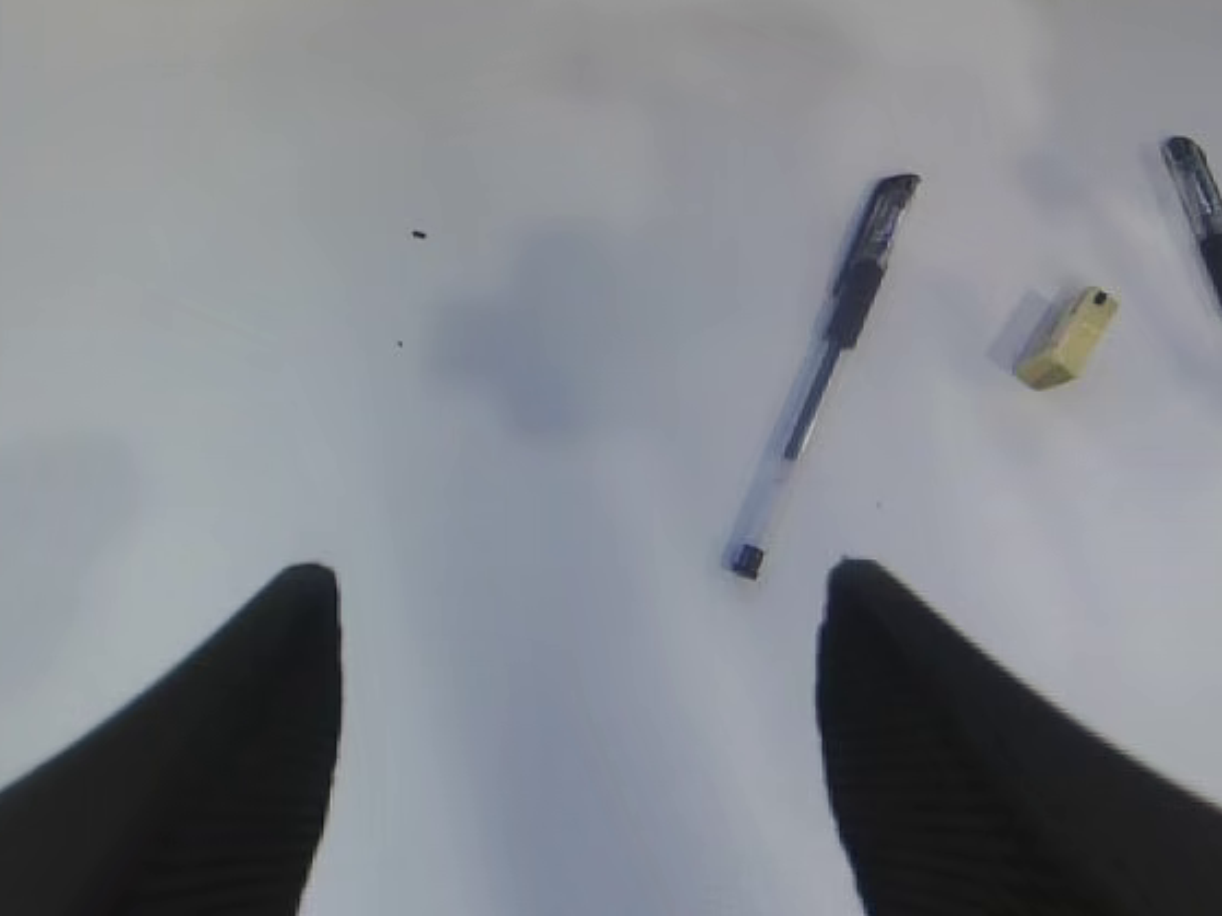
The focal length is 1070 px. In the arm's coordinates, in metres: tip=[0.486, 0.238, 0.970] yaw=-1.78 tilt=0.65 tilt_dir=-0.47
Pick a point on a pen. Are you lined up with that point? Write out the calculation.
Pen: at (864, 265)
Spot straight below the gripper: (440, 636)
Error right in the picture ≈ 0.134 m
Error up in the picture ≈ 0.119 m
Picture right, in the arm's axes = (cos(yaw), sin(yaw)) = (cos(-1.78), sin(-1.78)) = (-0.208, -0.978)
Picture up, in the arm's axes = (-sin(yaw), cos(yaw)) = (0.978, -0.208)
Move = error right × picture right + error up × picture up = 0.134 × (-0.208, -0.978) + 0.119 × (0.978, -0.208) = (0.089, -0.156) m
Goal = tip + move = (0.486, 0.238) + (0.089, -0.156) = (0.575, 0.082) m
Length of the move = √(0.089² + (-0.156)²) = 0.180 m
Lined up (within 0.02 m)? 0.180 ≥ 0.02, so no
